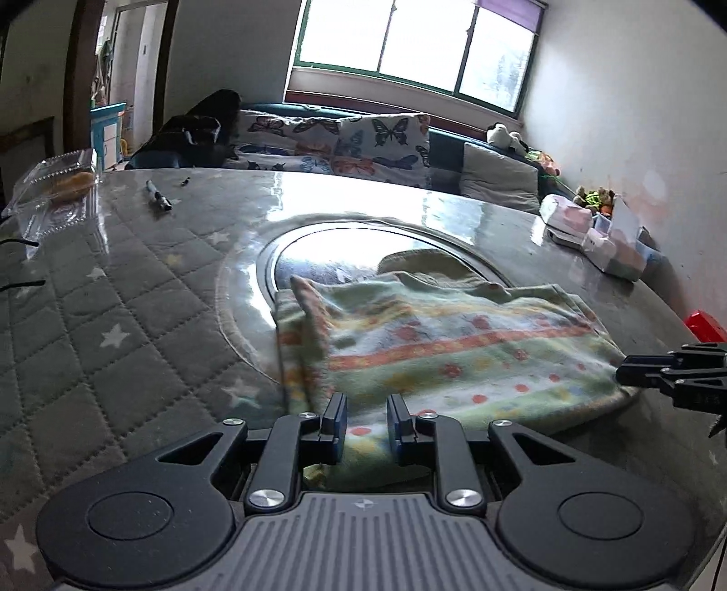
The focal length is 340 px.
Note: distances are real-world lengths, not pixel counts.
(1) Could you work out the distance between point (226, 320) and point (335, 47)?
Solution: About 2.88 meters
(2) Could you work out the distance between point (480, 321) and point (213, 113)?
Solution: About 1.89 meters
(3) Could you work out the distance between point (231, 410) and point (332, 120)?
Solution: About 1.91 meters
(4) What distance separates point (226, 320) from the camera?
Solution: About 0.23 meters
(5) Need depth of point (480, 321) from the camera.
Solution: About 0.25 meters
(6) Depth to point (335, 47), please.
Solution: About 2.08 meters
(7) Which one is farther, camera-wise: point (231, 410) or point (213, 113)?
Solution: Point (213, 113)
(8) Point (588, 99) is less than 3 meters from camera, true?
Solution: Yes
